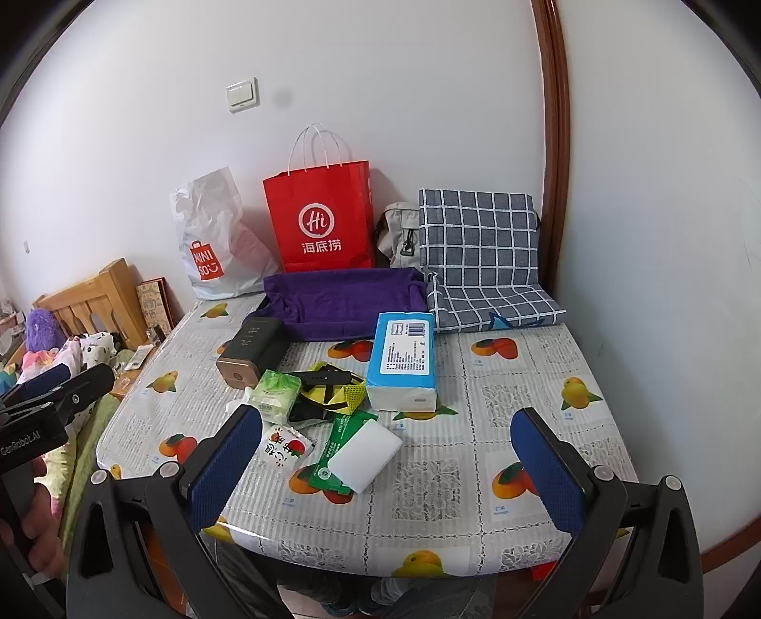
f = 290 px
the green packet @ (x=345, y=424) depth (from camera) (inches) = 14.5
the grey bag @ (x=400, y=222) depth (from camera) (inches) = 25.2
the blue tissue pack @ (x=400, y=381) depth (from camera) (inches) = 14.3
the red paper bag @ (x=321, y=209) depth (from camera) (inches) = 23.9
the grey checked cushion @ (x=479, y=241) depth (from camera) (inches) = 22.8
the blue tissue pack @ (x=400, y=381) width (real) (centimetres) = 8.6
